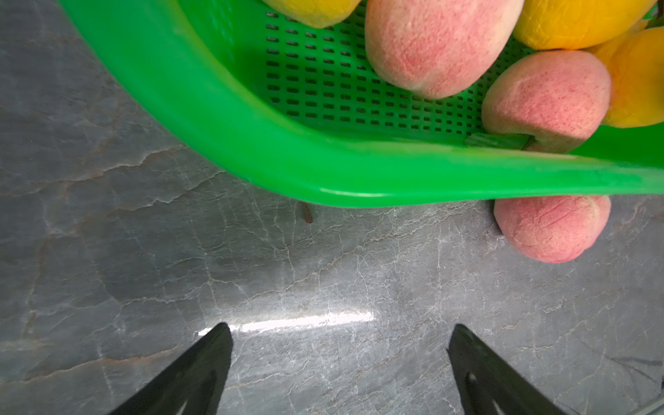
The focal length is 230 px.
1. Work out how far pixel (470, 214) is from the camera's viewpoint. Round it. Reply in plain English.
Its depth is about 0.21 m.
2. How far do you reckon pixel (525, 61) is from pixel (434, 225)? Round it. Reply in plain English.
Estimated: 0.13 m.
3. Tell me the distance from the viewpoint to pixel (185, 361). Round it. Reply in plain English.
I'd say 0.07 m.
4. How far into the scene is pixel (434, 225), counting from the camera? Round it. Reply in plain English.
About 0.19 m from the camera.
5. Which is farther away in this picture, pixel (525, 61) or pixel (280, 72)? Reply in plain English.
The farther one is pixel (525, 61).
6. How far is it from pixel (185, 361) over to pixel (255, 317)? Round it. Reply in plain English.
Around 0.07 m, point to point.
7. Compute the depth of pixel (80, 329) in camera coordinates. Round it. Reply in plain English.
The depth is 0.11 m.
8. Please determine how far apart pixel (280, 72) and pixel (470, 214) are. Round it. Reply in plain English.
They're about 0.19 m apart.
